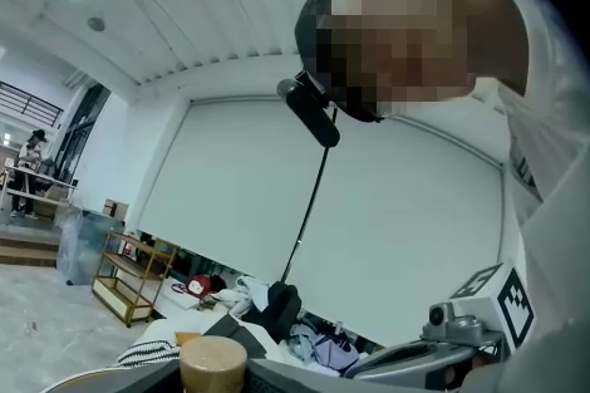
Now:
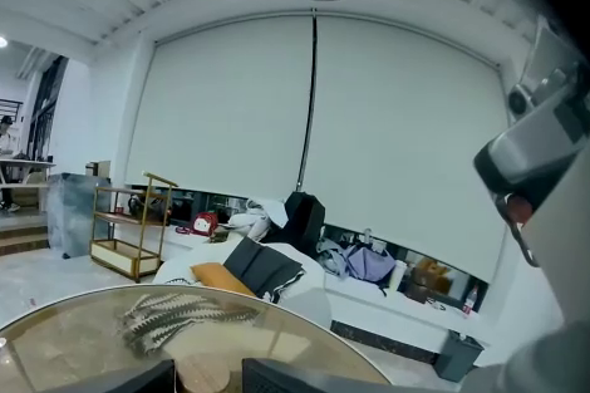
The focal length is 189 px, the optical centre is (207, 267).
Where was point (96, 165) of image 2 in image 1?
[114, 205]
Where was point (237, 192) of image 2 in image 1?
[232, 265]
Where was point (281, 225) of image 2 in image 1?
[261, 309]
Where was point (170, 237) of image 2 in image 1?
[166, 292]
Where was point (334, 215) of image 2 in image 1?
[312, 303]
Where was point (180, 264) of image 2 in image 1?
[167, 326]
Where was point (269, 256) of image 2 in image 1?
[243, 337]
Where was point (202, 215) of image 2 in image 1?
[198, 278]
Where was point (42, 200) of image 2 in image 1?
[58, 216]
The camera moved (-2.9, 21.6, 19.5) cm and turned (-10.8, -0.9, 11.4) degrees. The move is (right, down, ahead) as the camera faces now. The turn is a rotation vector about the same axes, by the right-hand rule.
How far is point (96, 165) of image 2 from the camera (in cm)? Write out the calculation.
Same point in image 1: (114, 205)
Lens distortion: too large to triangulate
Depth by eye ≈ 171.6 cm
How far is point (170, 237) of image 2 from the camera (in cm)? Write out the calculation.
Same point in image 1: (166, 292)
Lens distortion: small
With the camera's turn undone = (166, 292) rotated by (10.8, 0.9, -11.4) degrees = (172, 264)
Parallax in y = 264 − 237 = 27 px
Pixels from centre = 264 − 267 = -3 px
Depth = (focal length × move down − pixels from centre × move ahead) ÷ parallax = (189 × 21.6 − (-3) × 19.5) ÷ 27 = (4082.4 − (-58.5)) ÷ 27 = 4140.9 ÷ 27 = 153.4 cm
